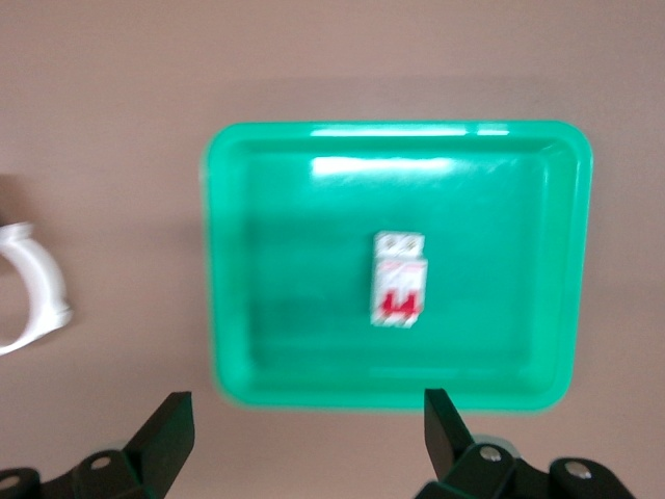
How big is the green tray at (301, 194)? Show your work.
True size ≈ 33.7 cm
Opposite edges: (209, 266), (582, 266)
Size in the image = 582 - 209 = 373 px
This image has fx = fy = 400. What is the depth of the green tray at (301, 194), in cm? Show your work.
Distance = focal length * true size / size in the image = 400 * 33.7 / 373 = 36.1 cm
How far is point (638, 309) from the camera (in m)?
0.385
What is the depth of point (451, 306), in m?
0.392
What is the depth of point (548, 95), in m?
0.357
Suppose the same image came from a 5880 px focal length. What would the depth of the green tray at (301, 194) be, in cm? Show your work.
Distance = focal length * true size / size in the image = 5880 * 33.7 / 373 = 531.2 cm
